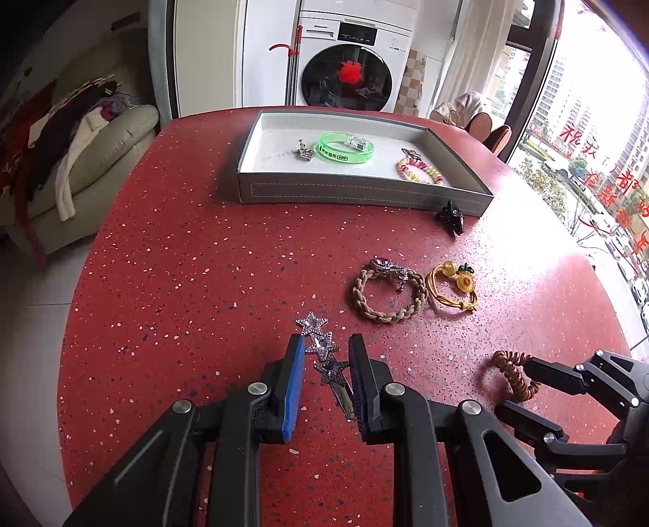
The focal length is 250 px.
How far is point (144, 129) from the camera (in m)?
0.621
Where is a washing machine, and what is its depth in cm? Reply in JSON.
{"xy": [355, 65], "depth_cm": 93.2}
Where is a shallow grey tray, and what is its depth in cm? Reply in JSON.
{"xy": [273, 174], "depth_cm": 20.2}
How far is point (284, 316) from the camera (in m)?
0.163
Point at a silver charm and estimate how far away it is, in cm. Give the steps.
Position in the image: (388, 269)
Opposite edges: (370, 261), (406, 281)
Apparent span = sqrt((406 - 370)^2 + (281 - 261)^2) = 41 px
True span: about 3.2 cm
Depth = focal length * true span / apparent span = 250 * 3.2 / 41 = 19.5 cm
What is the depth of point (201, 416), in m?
0.067
